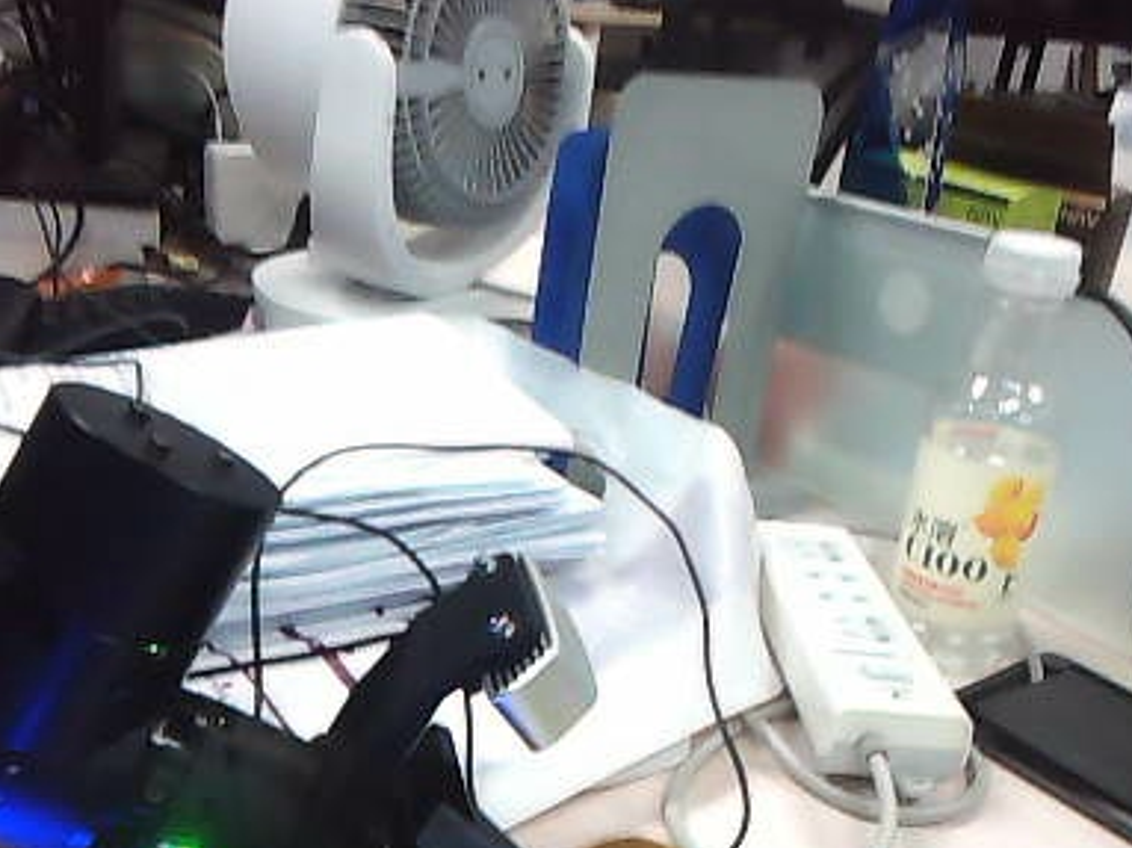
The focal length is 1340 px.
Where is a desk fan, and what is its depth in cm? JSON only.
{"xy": [406, 57], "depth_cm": 79.2}
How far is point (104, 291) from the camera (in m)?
0.89
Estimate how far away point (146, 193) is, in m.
1.03
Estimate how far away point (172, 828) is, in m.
0.34
